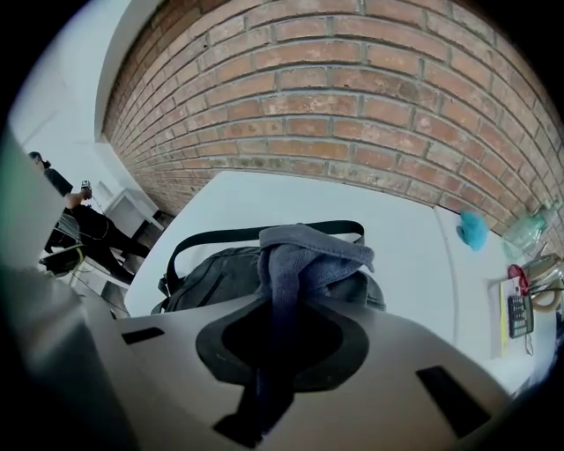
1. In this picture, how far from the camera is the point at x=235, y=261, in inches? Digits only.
7.7
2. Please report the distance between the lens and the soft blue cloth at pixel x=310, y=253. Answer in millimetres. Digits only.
105
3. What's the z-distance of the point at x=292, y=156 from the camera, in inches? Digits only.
14.6
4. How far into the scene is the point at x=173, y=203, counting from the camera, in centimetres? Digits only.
111.4
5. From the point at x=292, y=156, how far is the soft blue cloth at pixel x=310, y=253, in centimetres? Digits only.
35.4
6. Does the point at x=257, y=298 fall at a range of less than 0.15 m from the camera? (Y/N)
Y
